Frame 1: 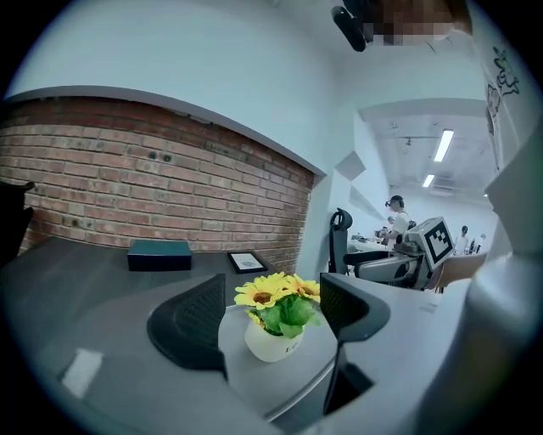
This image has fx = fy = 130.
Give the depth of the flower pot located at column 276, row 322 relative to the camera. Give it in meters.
Somewhere near 0.18 metres.
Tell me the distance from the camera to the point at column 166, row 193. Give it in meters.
0.48 metres.
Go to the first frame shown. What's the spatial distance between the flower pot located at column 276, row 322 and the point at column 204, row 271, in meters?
I get 0.41 metres.
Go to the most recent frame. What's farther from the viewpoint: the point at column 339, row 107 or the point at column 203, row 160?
Farther: the point at column 339, row 107
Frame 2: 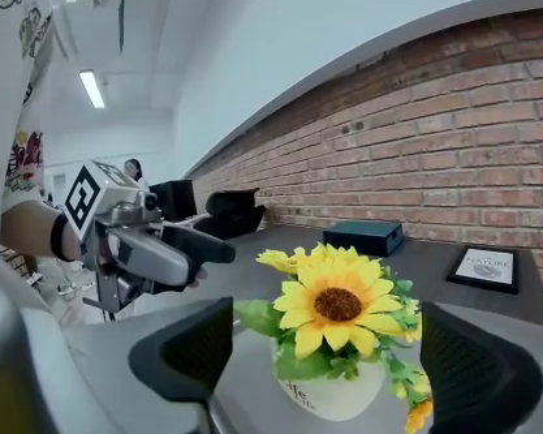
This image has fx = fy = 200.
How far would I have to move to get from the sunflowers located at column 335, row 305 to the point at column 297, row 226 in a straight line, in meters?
About 0.98 metres.
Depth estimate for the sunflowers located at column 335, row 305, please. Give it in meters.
It's 0.13 metres away.
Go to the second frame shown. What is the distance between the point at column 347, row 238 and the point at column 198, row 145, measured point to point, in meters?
2.08 metres or so.
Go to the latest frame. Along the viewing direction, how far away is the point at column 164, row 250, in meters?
Its depth is about 0.16 metres.
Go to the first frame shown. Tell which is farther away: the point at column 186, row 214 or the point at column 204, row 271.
The point at column 186, row 214 lies farther out.
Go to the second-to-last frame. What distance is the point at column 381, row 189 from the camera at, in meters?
Looks like 2.63 metres.
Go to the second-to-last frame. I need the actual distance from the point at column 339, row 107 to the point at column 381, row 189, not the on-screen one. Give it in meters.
2.77 metres
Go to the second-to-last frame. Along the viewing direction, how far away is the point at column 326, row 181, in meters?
It's roughly 1.00 metres from the lens.
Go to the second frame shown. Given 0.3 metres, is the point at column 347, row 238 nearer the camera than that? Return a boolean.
false
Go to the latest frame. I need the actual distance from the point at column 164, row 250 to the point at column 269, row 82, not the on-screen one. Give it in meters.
About 0.98 metres apart.
